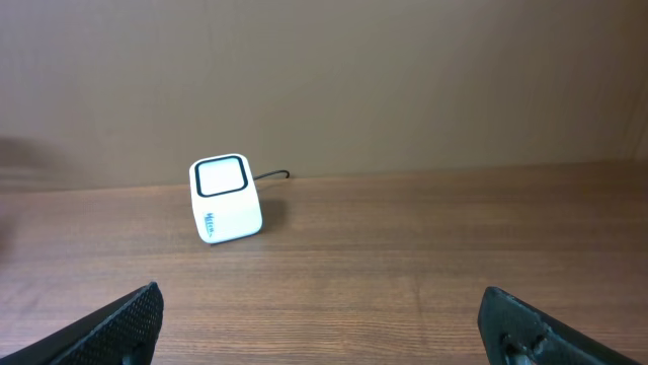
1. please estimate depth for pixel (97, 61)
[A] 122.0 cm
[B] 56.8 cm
B
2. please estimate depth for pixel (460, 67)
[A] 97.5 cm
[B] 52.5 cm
B
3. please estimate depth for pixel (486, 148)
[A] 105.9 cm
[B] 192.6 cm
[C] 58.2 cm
C
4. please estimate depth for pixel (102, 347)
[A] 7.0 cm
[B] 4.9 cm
A
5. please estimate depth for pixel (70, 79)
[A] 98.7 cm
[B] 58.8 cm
B
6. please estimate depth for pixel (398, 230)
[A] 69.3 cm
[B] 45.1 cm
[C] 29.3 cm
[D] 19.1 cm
B
